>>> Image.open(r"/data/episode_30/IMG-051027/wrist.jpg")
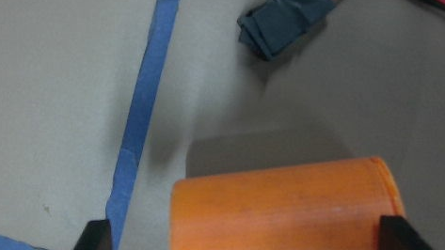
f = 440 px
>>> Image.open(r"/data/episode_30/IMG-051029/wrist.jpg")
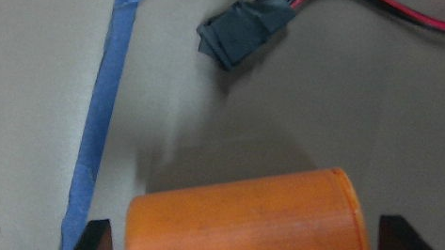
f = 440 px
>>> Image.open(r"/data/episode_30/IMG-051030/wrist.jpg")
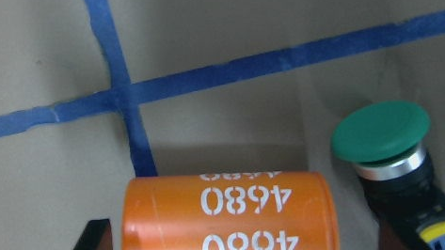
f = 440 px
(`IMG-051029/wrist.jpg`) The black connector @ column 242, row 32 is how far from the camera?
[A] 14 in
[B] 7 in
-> B
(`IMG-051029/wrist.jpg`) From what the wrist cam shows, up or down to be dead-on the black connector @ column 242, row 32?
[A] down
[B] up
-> B
